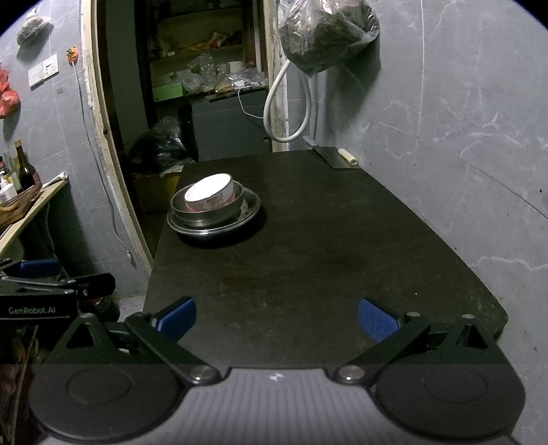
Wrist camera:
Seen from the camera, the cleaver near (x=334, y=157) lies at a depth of 0.700 meters.
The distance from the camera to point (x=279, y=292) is 0.318 meters.
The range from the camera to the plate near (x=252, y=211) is 0.419 meters.
